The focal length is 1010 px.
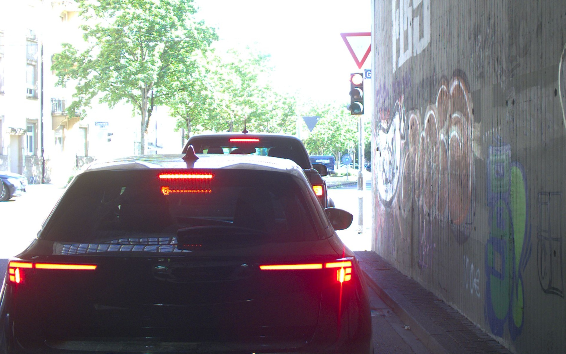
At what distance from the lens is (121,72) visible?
53261 mm

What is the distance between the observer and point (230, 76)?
218 ft

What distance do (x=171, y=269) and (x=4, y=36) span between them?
53172 mm

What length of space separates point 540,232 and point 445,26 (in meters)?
4.02

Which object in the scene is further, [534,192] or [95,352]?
[534,192]

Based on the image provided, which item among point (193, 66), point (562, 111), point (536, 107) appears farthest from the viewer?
point (193, 66)

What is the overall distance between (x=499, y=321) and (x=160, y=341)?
14.1 feet

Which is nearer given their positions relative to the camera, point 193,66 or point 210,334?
point 210,334

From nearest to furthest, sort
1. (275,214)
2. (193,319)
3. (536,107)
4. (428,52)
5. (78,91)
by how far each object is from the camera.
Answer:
(193,319)
(275,214)
(536,107)
(428,52)
(78,91)

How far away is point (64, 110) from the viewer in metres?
62.1

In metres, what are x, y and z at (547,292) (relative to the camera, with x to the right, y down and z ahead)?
(1.76, 0.78, 6.69)

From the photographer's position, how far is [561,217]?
632cm

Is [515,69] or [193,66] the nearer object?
[515,69]

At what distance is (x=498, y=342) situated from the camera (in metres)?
7.97

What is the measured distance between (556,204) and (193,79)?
180 feet

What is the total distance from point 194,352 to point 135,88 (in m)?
50.3

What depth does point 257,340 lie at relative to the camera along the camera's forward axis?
14.0 feet

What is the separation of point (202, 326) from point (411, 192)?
8.63 m

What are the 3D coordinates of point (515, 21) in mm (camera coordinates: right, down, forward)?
(1715, -1109, 7407)

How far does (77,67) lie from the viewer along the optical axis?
55.4 meters

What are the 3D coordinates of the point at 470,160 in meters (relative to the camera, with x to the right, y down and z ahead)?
(1.71, -0.12, 9.12)

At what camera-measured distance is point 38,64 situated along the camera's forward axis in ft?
195

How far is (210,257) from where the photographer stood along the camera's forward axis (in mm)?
4391
